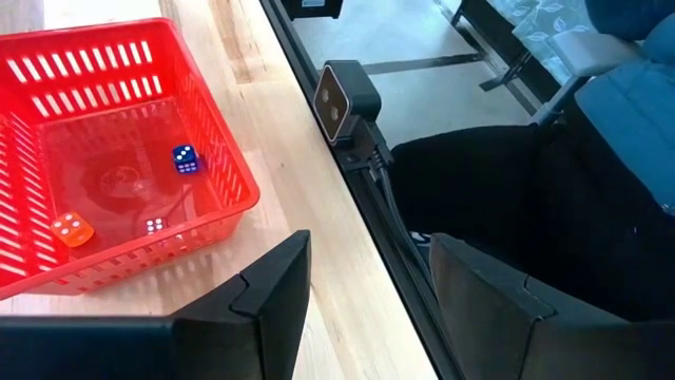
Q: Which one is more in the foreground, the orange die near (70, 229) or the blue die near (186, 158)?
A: The orange die is nearer.
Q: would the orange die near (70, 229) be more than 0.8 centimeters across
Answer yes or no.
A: yes
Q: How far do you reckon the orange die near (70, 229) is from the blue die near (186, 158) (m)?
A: Close to 0.073 meters.
